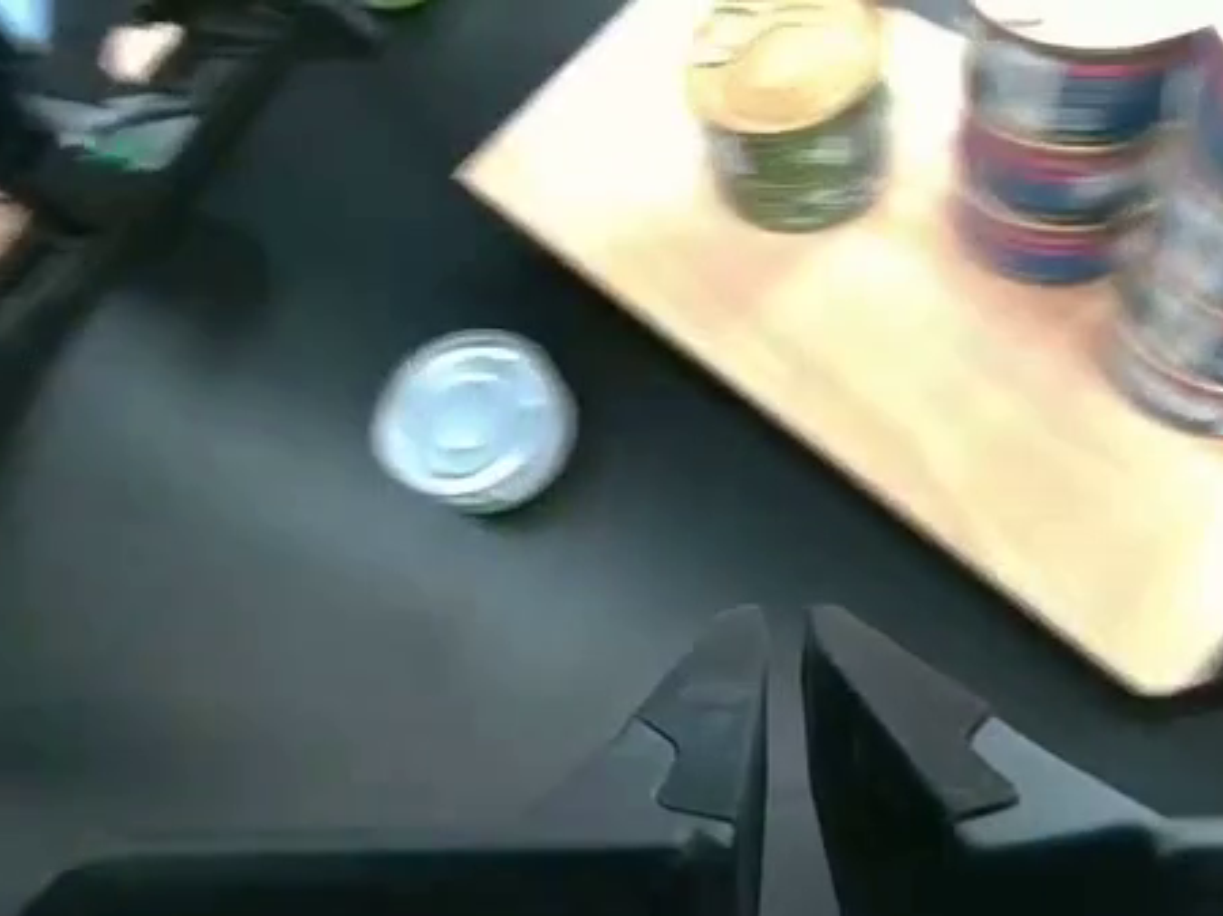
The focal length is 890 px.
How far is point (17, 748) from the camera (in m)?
0.454
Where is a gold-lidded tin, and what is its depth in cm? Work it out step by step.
Position in the image: (786, 91)
Edge pixels: (697, 115), (884, 115)
Span in pixels = 884 − 697 = 187 px
Physical span ≈ 7.4 cm
Distance = focal length × physical span ÷ span in pixels = 890 × 7.4 ÷ 187 = 35.2 cm
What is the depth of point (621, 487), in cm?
42.5
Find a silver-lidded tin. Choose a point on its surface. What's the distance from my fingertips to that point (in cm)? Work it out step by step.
Where the fingertips would meet: at (796, 645), depth ≈ 10.9 cm
Silver-lidded tin: at (479, 411), depth ≈ 42.0 cm
Forward = object depth − fingertip depth = 42.0 − 10.9 = 31.1 cm
Right of the fingertips ≈ -12.0 cm
Down from the fingertips ≈ -5.8 cm
Total distance = √(forward² + right² + down²) = √(31.1² + (-12.0)² + (-5.8)²) = 33.8 cm
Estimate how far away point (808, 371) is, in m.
0.377
